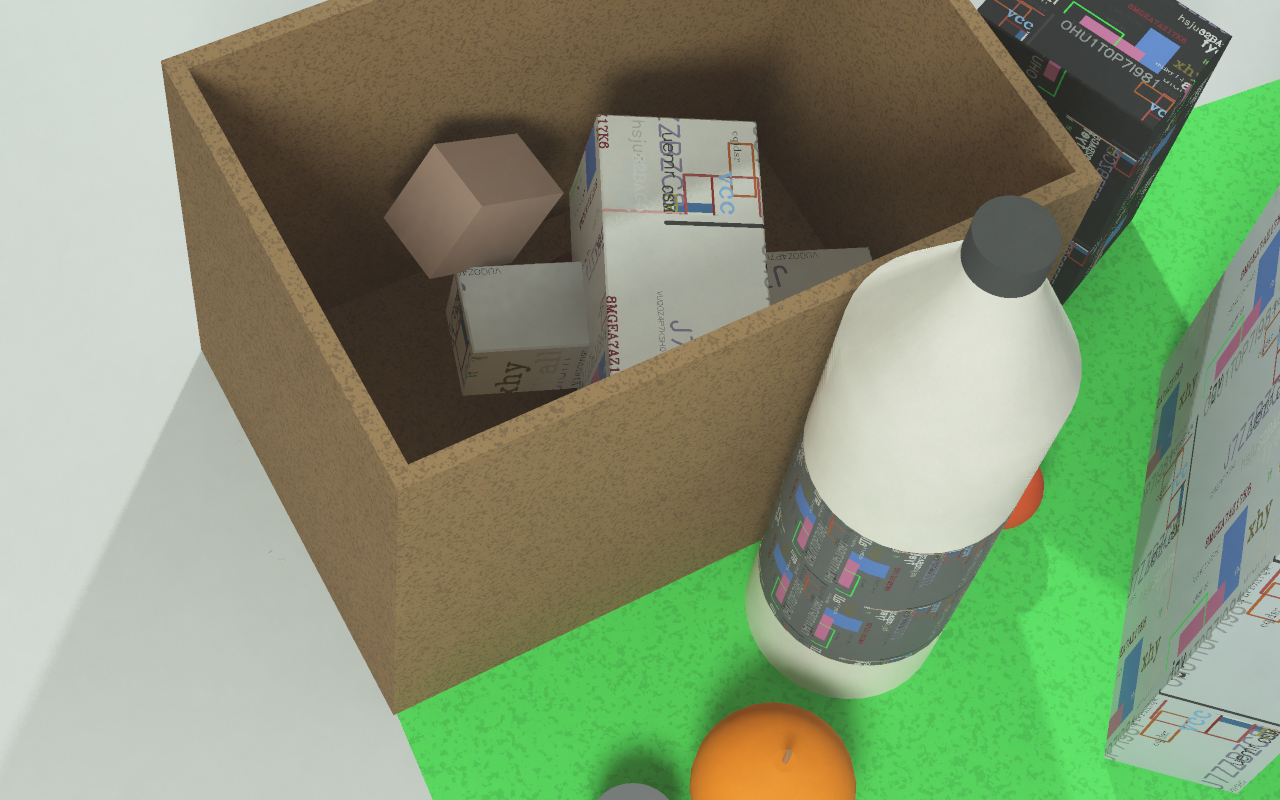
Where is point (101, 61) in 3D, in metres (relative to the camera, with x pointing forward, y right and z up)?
(1.097, -0.266, 0.167)

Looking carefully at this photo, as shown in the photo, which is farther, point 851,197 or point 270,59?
point 851,197

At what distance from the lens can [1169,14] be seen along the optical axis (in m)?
0.986

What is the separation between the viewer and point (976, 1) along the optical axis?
1.173 meters

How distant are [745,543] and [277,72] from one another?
0.302 m

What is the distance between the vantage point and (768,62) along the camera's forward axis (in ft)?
3.471

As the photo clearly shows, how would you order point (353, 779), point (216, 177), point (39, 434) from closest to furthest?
point (216, 177) < point (353, 779) < point (39, 434)

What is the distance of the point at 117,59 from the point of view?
1.099 m

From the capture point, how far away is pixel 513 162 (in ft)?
3.096

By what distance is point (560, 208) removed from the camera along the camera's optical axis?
3.521 feet

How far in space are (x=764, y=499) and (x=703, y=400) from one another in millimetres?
142

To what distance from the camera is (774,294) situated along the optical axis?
38.53 inches

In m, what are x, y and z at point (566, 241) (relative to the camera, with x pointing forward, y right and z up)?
(1.072, -0.035, 0.076)

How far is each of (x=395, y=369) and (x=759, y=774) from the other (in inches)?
10.55

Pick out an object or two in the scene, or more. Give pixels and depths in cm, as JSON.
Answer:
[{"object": "bottle", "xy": [914, 453], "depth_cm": 77.8}]

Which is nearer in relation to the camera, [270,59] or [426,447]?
[270,59]

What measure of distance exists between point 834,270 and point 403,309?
0.673 ft

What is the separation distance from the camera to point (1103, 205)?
3.315 feet
